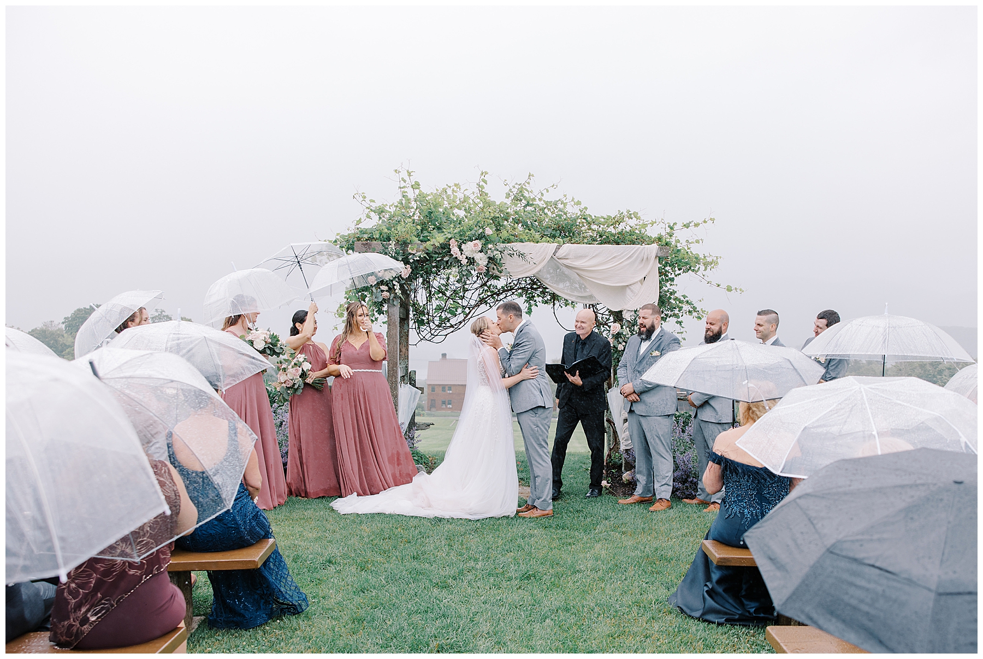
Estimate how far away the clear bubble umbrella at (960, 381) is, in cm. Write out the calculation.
Edge pixels: (973, 363), (973, 402)
Real span ≈ 21.2 cm
Apparent span = 402 − 363 = 39 px
Focal length ≈ 610 px
Depth = focal length × real span / apparent span = 610 × 21.2 / 39 = 331.6 cm
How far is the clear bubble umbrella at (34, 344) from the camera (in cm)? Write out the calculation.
Edge pixels: (5, 344), (57, 356)
Real span ≈ 25.7 cm
Apparent span = √((57 − 5)² + (356 − 344)²) = 53 px
Depth = focal length × real span / apparent span = 610 × 25.7 / 53 = 295.8 cm
